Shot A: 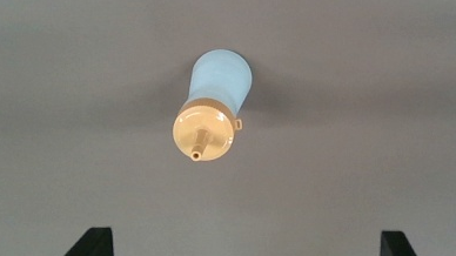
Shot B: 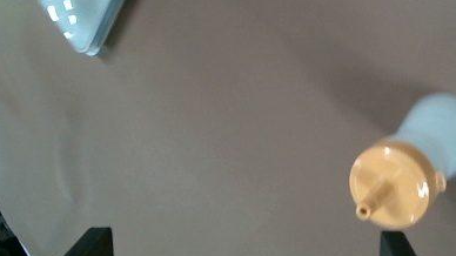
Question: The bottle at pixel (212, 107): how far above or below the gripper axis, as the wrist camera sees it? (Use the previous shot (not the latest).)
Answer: Up 5 mm.

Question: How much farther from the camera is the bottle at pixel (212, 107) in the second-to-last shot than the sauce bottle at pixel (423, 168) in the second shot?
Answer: 110 mm.

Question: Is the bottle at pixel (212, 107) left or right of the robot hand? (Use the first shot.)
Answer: Left.

